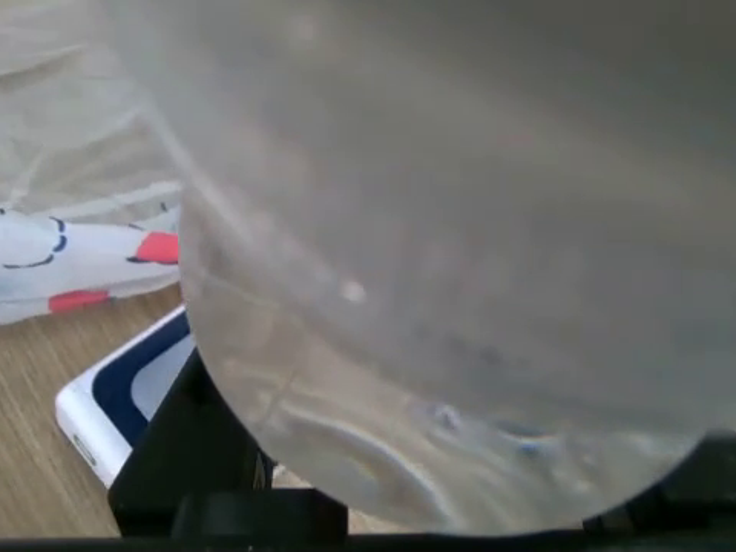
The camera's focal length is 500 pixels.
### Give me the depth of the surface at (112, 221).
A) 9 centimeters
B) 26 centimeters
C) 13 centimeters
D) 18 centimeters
B

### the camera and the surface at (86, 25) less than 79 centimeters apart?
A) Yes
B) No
A

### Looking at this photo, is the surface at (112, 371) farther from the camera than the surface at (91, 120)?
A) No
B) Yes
A

